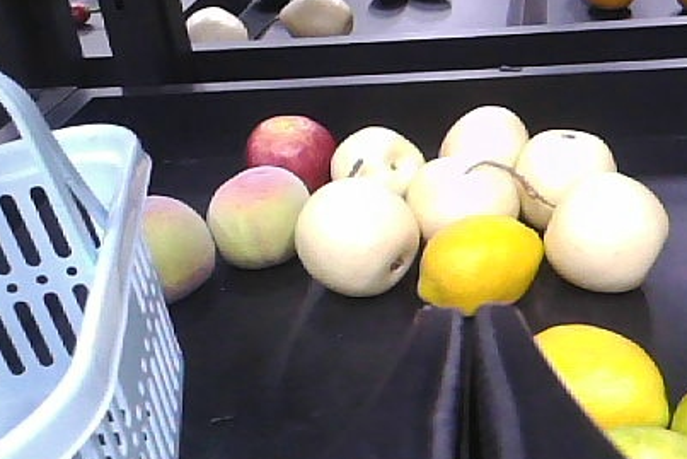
Q1. How far laterally do the gripper fingers have to travel to be aligned with the lemon @ [483, 260] (centimeters)? Roughly is fine. Format: JSON Count right as positive.
A1. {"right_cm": 2}

Q2. What depth would a depth sensor at the camera report for the lemon @ [483, 260] (centimeters)? Roughly is fine. Format: JSON
A2. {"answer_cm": 54}

